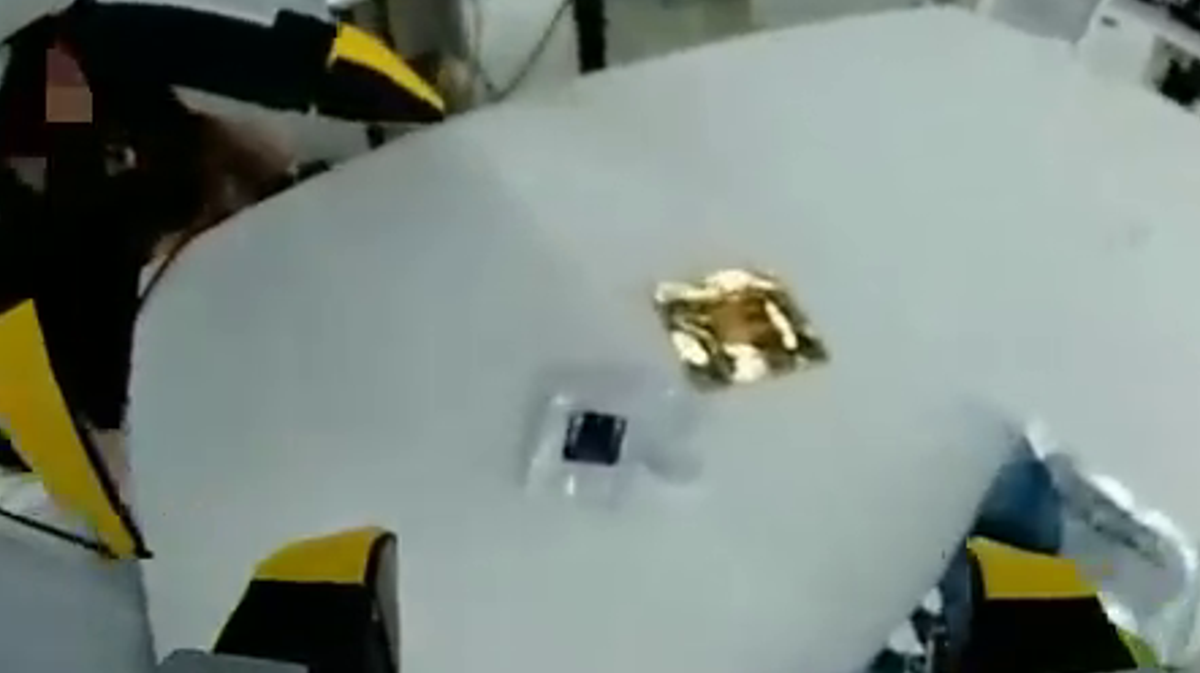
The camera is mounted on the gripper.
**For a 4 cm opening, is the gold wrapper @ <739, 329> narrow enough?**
No

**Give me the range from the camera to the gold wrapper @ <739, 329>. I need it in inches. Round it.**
I'd say 10 in.

